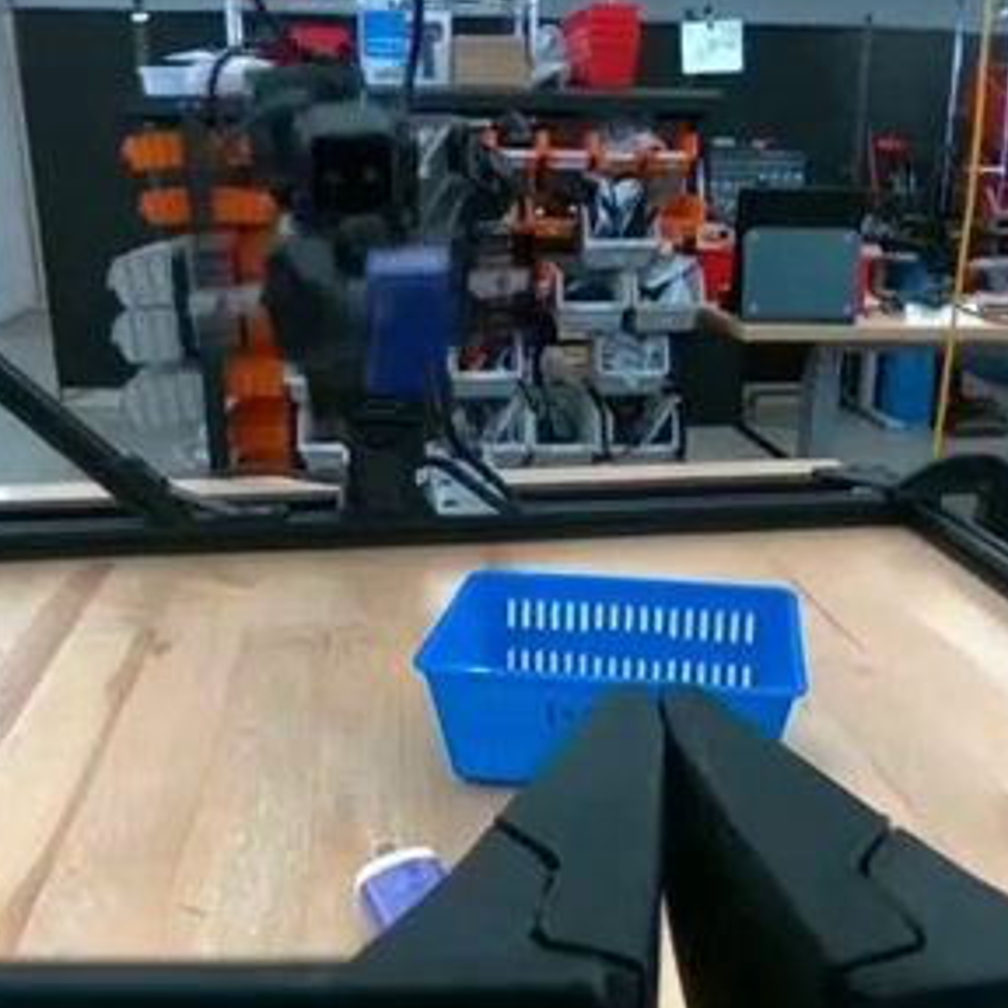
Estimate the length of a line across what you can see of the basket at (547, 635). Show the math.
True span ≈ 15.4 cm
Edge pixels: (428, 677), (803, 677)
Span in the image = 803 - 428 = 375 px
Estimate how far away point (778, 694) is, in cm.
42.0
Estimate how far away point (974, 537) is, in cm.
71.5
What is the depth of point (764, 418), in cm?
367.1
